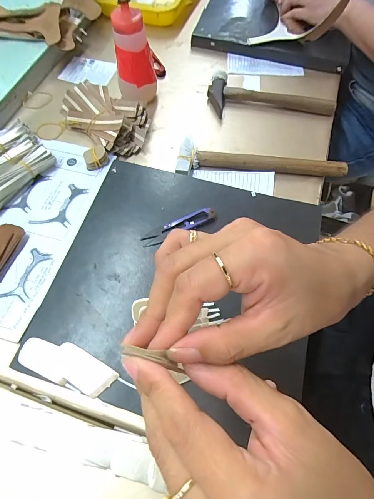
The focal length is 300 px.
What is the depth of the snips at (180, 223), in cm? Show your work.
Edge pixels: (143, 245), (215, 213)
Real span ≈ 10.2 cm
Span in pixels = √((215 − 143)² + (245 − 213)²) = 79 px
Distance from the camera = focal length × real span / span in pixels = 300 × 10.2 / 79 = 38.7 cm
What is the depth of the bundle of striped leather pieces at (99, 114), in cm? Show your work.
Edge pixels: (64, 95), (145, 138)
Real span ≈ 14.9 cm
Span in pixels = √((145 − 64)² + (138 − 95)²) = 92 px
Distance from the camera = focal length × real span / span in pixels = 300 × 14.9 / 92 = 48.6 cm
